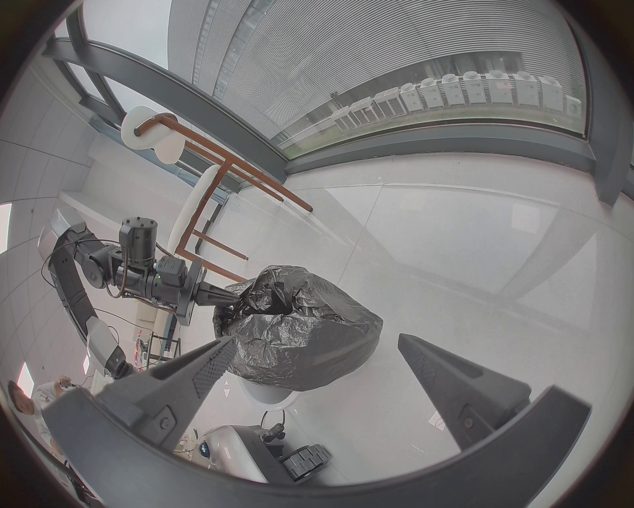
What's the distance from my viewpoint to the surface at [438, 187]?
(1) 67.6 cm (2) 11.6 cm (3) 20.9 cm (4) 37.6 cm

(4) 37.6 cm

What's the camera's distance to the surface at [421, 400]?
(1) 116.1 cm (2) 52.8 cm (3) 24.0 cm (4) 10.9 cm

(3) 24.0 cm

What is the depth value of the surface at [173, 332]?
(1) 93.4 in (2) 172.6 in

(1) 93.4 in

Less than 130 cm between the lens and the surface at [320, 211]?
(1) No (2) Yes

(2) Yes

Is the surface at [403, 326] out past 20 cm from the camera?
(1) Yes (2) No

(1) Yes

